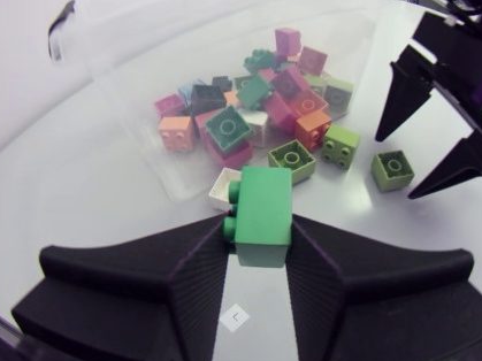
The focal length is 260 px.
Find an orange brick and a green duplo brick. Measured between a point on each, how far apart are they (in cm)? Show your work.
Orange brick: pixel (176, 127), depth ≈ 17.9 cm
Green duplo brick: pixel (342, 139), depth ≈ 23.1 cm
Offset in the image plane ≈ 13.6 cm
Depth offset = 23.1 - 17.9 = 5.2 cm
Straight-line distance = √(offset in the image plane² + depth offset²) = √(13.6² + 5.2²) = 14.6 cm
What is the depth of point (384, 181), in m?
0.214
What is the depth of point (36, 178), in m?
0.261
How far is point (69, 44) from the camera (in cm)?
9.0
